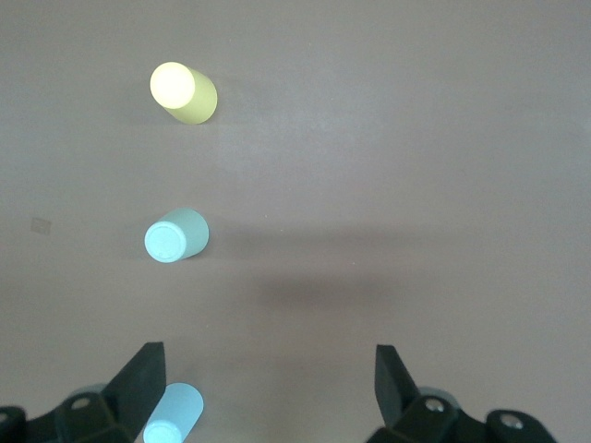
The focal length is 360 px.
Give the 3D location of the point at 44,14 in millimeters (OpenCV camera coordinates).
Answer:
(-363, -300, 510)

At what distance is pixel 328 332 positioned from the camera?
0.57 metres

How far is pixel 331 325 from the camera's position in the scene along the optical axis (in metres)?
0.57

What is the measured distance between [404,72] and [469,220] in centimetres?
24.1

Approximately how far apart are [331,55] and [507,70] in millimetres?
256

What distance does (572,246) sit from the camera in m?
0.55

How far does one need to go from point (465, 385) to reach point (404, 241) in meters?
0.27

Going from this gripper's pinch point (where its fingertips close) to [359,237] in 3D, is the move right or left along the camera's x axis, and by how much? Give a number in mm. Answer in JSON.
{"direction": "right", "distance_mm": 106}

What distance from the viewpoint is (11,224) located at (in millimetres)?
556

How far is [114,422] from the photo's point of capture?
10.9 centimetres

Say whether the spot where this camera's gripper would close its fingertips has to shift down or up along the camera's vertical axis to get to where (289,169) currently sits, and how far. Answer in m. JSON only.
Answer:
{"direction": "up", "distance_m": 0.140}

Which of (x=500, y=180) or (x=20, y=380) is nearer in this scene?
(x=500, y=180)

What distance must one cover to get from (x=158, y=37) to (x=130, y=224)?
0.28 meters

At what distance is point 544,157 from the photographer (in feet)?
1.74

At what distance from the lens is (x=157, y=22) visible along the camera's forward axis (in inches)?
20.09

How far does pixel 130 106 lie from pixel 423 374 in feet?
2.04

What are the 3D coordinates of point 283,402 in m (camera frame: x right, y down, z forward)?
(-0.025, 0.300, 0.593)

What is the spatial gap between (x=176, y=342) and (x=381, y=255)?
0.36 meters

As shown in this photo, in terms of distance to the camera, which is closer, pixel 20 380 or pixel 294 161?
pixel 294 161

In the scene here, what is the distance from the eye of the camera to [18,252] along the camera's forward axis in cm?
56.2

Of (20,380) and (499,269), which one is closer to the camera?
(499,269)

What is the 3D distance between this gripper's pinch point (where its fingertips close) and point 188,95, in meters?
0.38

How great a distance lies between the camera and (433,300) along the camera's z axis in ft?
1.85

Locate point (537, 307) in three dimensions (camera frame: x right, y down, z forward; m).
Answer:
(0.382, 0.135, 0.563)

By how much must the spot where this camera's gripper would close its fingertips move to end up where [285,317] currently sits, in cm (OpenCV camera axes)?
(-0.8, 9.1, 40.8)
